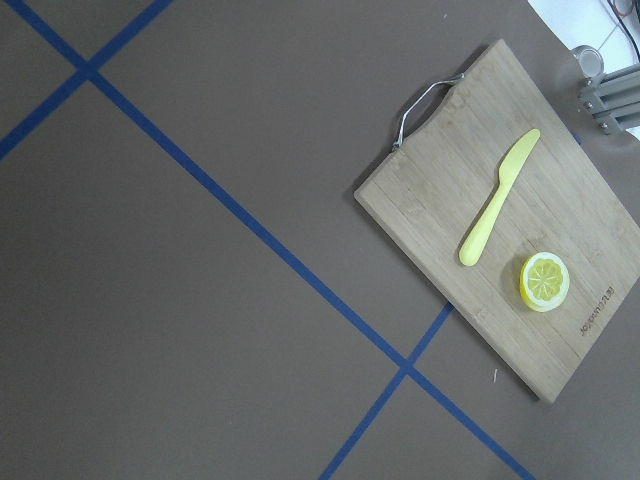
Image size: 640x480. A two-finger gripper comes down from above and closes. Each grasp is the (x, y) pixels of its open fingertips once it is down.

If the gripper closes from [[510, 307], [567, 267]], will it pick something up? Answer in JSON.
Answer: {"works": true}

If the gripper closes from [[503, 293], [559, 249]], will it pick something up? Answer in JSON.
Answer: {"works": true}

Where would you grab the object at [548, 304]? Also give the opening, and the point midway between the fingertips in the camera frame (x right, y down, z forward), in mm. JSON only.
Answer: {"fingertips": [[533, 319], [540, 242]], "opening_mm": 84, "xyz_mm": [237, 42, 510]}

